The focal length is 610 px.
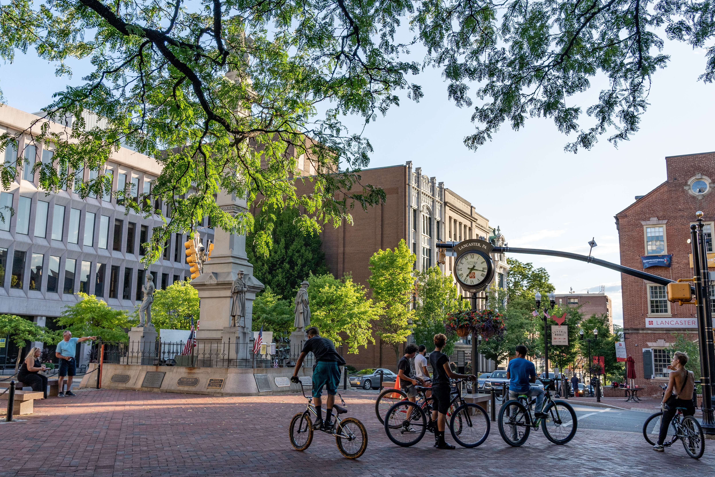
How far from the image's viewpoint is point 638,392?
38.5 m

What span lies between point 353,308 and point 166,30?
1397 inches

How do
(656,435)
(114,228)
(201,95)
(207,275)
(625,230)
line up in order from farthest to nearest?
1. (114,228)
2. (625,230)
3. (207,275)
4. (656,435)
5. (201,95)

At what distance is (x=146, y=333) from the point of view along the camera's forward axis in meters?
22.1

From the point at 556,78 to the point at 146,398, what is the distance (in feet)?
47.4

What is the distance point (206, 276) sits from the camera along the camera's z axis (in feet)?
72.7

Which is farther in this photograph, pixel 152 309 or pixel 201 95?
pixel 152 309

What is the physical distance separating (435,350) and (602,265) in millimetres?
8863

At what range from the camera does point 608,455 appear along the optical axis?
10.2 m

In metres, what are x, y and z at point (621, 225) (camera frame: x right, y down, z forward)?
(17.90, -0.85, 41.98)

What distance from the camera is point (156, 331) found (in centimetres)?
2257

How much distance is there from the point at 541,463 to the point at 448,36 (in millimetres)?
7187

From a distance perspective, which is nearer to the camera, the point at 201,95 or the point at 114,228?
the point at 201,95

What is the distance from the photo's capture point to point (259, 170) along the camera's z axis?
43.0ft

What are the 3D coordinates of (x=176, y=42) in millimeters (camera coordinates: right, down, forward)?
(-2861, -3104, 9597)

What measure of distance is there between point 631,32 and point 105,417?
12674 mm

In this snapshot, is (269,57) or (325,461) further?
(269,57)

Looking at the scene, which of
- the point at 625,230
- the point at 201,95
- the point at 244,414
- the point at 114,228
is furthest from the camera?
the point at 114,228

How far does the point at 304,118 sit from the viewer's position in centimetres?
1221

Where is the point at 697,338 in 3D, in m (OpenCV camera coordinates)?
(21.70, 6.36, 39.57)

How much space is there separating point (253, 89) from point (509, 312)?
42730 mm

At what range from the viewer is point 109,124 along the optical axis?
11.7 metres

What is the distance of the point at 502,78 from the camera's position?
1081cm
